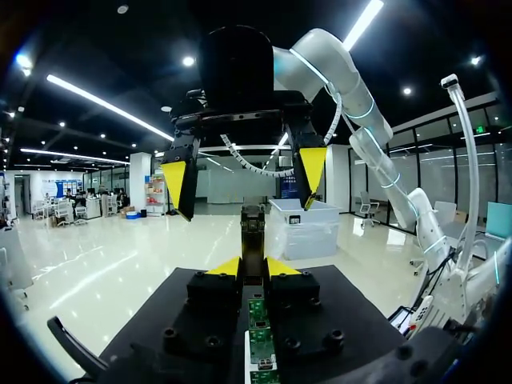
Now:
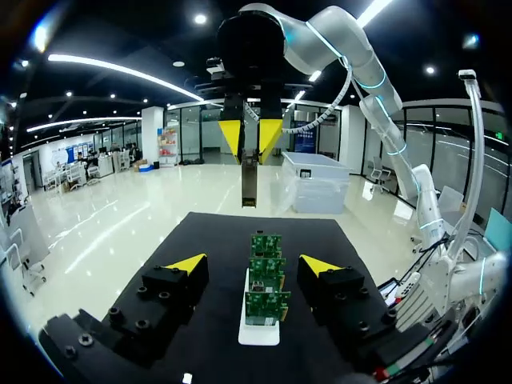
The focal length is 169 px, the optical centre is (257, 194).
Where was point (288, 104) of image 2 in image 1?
[272, 150]
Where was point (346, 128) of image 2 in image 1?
[331, 168]
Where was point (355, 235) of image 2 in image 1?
[352, 273]
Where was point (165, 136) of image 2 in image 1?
[152, 184]
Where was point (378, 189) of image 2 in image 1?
[368, 223]
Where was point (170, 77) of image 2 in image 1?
[158, 122]
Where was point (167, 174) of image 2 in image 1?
[154, 224]
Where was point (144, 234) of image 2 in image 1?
[131, 283]
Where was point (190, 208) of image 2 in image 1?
[177, 261]
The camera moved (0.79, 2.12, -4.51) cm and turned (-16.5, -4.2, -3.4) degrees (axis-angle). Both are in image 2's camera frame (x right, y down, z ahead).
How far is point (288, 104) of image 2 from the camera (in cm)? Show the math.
In image 1: (272, 150)
Lens distortion: too large to triangulate
Depth ≈ 505.0 cm
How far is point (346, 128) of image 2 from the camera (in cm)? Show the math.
In image 1: (331, 168)
Lens distortion: too large to triangulate
Depth ≈ 468.0 cm
